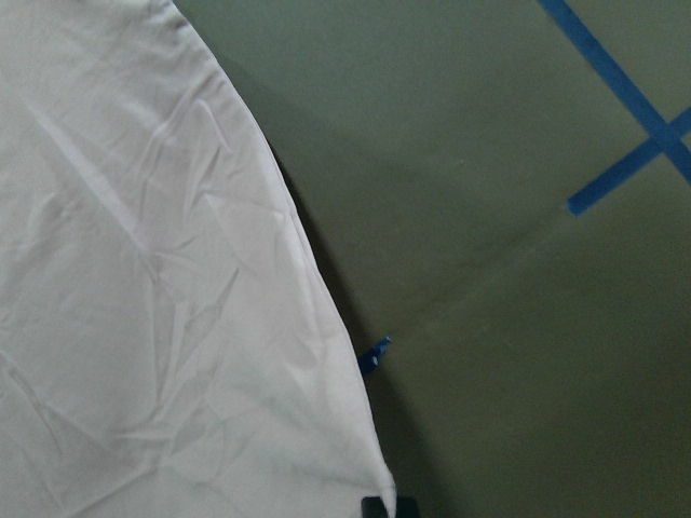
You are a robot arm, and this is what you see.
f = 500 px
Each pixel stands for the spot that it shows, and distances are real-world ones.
The straight-line distance between the spot at pixel (260, 135) and the spot at pixel (198, 48) is 6.7 cm.
The spot at pixel (198, 48) has a depth from the camera of 29.5 cm.
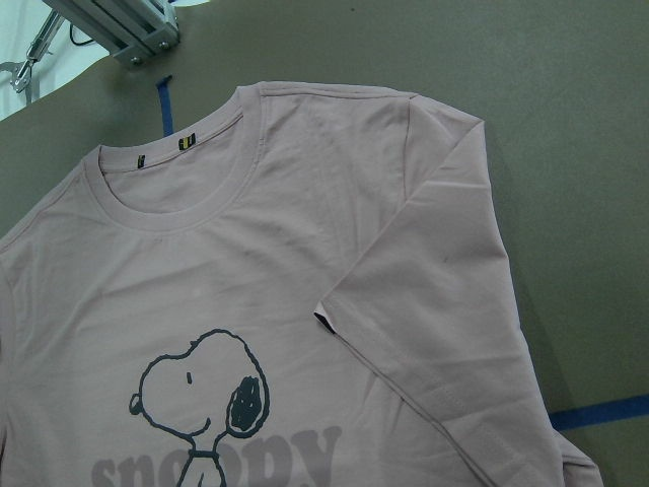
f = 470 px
The straight-line distance between the spot at pixel (333, 390) and the spot at pixel (151, 273) is 18.3 cm.
The spot at pixel (388, 131) has a depth from the camera of 33.8 cm.
